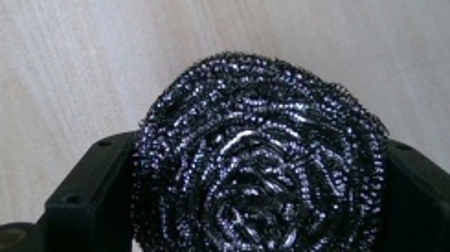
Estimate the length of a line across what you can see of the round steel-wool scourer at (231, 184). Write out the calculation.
Physical size ≈ 4.5 cm
Edge pixels: (135, 175), (380, 198)
Apparent size = √((380 − 135)² + (198 − 175)²) = 246 px
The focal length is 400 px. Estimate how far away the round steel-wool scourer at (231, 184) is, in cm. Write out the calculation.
Distance from the camera = focal length × physical size ÷ apparent size = 400 × 4.5 ÷ 246 = 7.3 cm
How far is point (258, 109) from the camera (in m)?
0.067
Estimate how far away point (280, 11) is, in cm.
13.4
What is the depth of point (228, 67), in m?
0.072
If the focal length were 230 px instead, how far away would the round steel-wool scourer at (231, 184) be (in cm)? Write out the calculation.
Distance from the camera = focal length × physical size ÷ apparent size = 230 × 4.5 ÷ 246 = 4.2 cm
